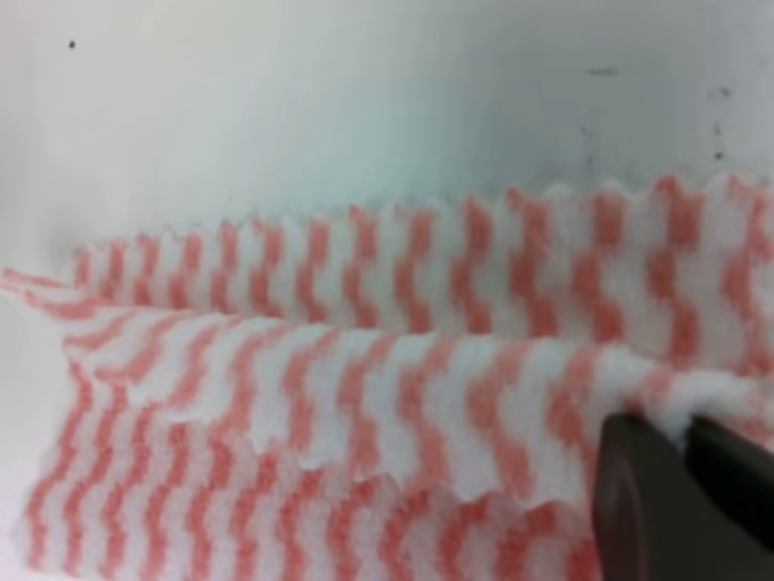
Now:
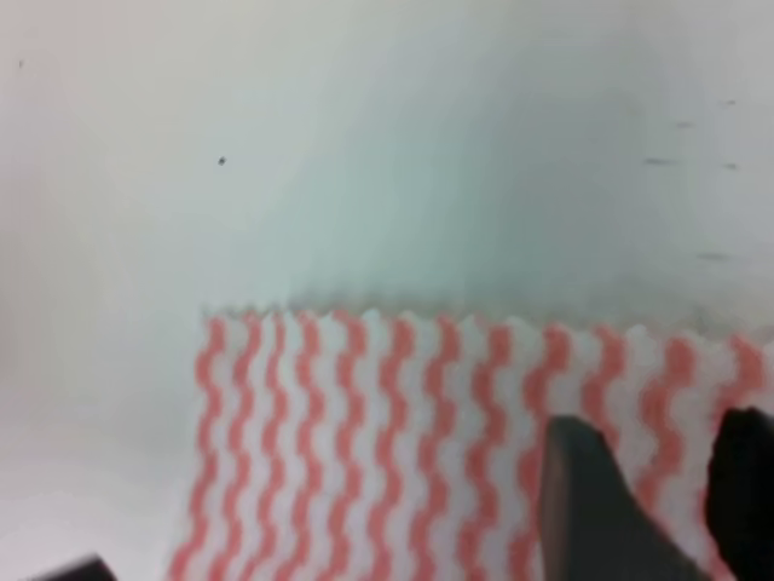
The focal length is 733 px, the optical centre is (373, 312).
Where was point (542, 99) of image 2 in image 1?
out of view
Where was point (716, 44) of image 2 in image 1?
out of view
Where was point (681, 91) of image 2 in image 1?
out of view
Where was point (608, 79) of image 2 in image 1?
out of view
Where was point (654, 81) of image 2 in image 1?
out of view
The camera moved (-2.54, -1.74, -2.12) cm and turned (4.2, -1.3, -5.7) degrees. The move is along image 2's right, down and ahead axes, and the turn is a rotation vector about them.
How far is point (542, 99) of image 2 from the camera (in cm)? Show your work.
Match in image 1: out of view, so can't triangulate
Depth by eye ≈ 20.6 cm
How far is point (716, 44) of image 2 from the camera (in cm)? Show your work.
Match in image 1: out of view, so can't triangulate
Depth by eye ≈ 18.6 cm
